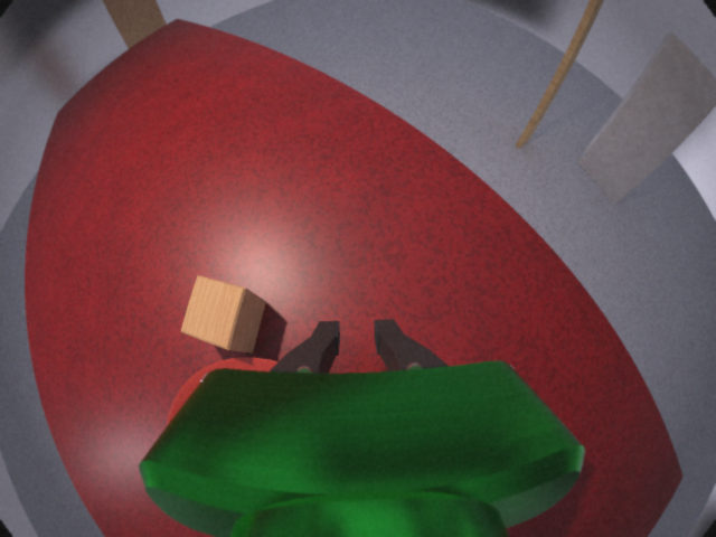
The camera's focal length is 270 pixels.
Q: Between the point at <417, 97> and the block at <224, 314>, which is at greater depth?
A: The point at <417, 97>
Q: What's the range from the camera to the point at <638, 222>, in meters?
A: 1.204 m
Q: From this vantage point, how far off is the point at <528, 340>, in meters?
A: 0.185 m
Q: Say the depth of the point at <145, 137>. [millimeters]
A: 285 mm
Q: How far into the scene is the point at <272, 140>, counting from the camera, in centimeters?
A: 25.9 cm
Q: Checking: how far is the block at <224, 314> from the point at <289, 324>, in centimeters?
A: 5.3 cm
